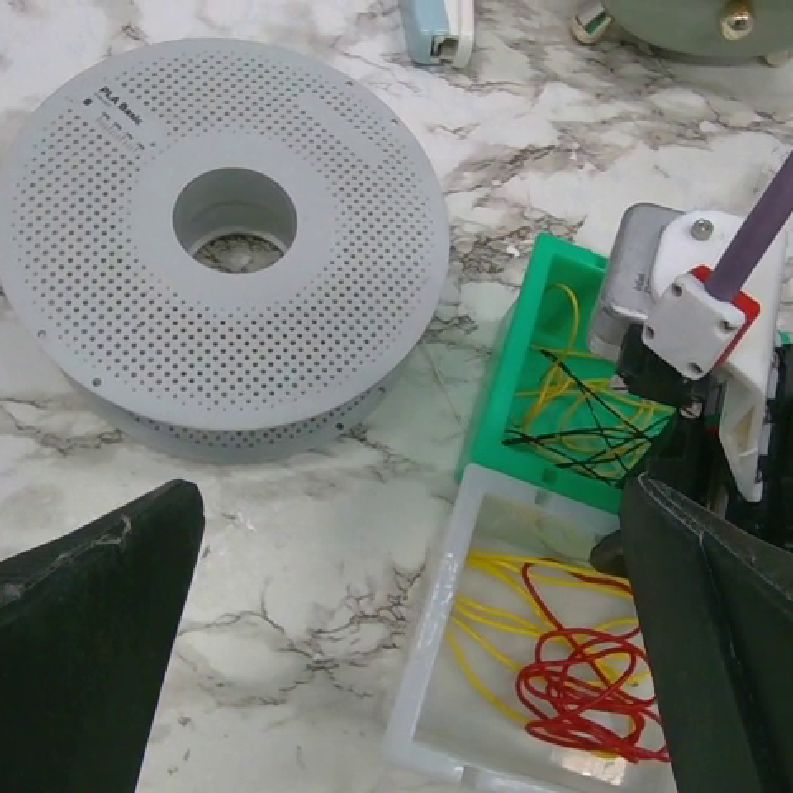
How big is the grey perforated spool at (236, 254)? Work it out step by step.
Real span ≈ 19.8 cm
Edge pixels: (34, 111), (397, 368)
Span in the image = √((397 − 34)² + (368 − 111)²) = 445 px
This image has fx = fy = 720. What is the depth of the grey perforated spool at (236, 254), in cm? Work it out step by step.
Depth = focal length × real span / span in the image = 720 × 19.8 / 445 = 32.0 cm
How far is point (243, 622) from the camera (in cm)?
33.7
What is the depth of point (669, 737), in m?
0.121
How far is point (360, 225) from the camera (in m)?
0.338
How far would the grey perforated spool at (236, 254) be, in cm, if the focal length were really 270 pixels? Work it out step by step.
Depth = focal length × real span / span in the image = 270 × 19.8 / 445 = 12.0 cm
